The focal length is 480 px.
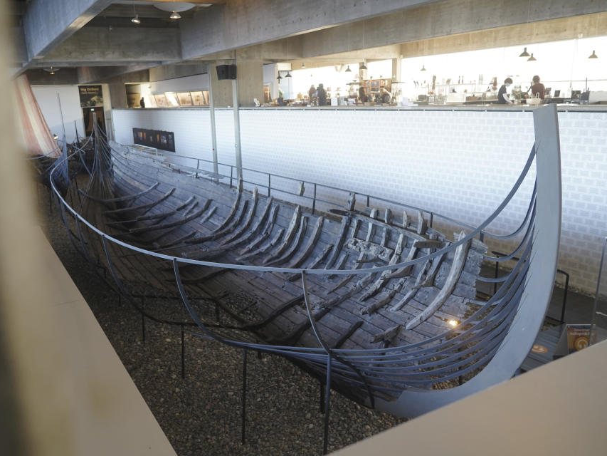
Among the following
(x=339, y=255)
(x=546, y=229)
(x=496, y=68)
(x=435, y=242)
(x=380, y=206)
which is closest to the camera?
(x=546, y=229)

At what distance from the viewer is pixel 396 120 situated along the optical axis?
7.93 meters

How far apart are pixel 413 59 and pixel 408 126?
32.0 feet

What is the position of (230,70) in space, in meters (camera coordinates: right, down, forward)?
(-1.78, -3.83, 11.73)

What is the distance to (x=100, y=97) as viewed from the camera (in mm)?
24718

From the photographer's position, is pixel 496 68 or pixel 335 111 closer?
pixel 335 111

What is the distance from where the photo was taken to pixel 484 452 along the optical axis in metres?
0.90

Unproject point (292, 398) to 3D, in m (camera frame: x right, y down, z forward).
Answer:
(-0.10, 1.46, 4.15)

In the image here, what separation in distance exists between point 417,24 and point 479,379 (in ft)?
31.7

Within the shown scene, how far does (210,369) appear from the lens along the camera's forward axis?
4608mm

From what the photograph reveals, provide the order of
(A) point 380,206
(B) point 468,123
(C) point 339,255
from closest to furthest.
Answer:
(C) point 339,255
(B) point 468,123
(A) point 380,206

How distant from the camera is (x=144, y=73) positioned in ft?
73.7

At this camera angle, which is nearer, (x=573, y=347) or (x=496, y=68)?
(x=573, y=347)

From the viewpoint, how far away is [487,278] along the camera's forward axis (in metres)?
3.69

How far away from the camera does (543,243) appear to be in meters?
2.48

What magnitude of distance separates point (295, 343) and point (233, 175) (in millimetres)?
9216

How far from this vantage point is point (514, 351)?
2.66 m

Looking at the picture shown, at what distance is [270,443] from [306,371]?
0.72 meters

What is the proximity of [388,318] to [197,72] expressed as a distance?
52.4ft

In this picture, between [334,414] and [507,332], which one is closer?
[507,332]

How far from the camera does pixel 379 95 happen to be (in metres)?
15.0

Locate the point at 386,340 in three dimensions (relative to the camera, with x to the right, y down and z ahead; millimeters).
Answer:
(694, 941, 4058)

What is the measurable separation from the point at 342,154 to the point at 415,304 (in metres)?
5.31
